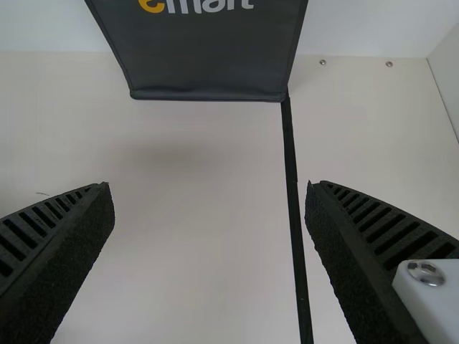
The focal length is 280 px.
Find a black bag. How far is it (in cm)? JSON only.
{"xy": [179, 49], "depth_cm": 43.2}
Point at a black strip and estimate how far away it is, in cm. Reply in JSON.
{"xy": [289, 142], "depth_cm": 50.0}
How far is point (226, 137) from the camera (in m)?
0.50
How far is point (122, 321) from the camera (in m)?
0.38
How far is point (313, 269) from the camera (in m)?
0.41
